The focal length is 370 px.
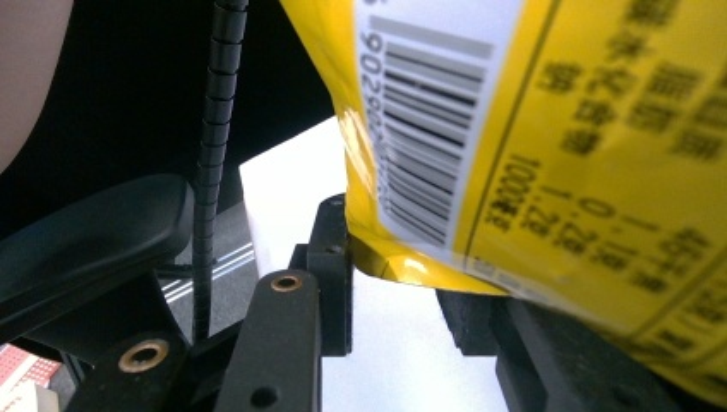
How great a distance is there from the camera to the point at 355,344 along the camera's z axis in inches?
8.29

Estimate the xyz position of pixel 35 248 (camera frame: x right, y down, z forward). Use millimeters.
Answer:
(-218, 28, 246)

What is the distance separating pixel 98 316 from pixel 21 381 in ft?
4.440

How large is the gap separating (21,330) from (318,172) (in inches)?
8.94

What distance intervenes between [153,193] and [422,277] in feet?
0.778

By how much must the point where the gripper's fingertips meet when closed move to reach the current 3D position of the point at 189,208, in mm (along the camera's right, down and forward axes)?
(-126, -4, 140)

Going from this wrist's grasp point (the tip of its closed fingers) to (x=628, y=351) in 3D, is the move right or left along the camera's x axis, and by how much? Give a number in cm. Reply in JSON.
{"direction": "right", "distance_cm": 3.1}

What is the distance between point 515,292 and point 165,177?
0.272 metres

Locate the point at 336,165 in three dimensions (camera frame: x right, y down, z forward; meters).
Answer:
(-0.022, -0.034, 0.323)

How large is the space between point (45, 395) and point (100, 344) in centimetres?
132.0

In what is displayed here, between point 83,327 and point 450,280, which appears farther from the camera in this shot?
point 83,327

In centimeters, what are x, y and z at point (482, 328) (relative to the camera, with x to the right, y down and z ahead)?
(2.5, 2.6, 7.8)

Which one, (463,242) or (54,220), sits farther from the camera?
(54,220)

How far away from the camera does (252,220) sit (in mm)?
314

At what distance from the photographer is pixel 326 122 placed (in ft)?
1.227

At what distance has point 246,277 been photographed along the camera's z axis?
1.218 meters

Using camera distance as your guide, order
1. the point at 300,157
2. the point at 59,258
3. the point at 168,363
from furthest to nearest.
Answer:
the point at 300,157 → the point at 59,258 → the point at 168,363

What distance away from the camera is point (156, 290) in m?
0.290

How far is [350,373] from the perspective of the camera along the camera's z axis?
0.201 m

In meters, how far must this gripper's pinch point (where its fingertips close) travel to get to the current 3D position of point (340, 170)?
0.210

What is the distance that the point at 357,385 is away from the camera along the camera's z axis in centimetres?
19.5

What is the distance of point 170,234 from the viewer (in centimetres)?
23.1

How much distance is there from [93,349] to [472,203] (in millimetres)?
327

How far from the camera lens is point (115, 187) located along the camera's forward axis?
0.276 meters

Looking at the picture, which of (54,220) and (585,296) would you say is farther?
(54,220)

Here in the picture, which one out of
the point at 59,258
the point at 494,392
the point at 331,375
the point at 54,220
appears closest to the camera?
the point at 494,392

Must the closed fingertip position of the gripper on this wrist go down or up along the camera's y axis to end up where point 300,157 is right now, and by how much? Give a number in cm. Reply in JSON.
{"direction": "up", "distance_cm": 5.2}
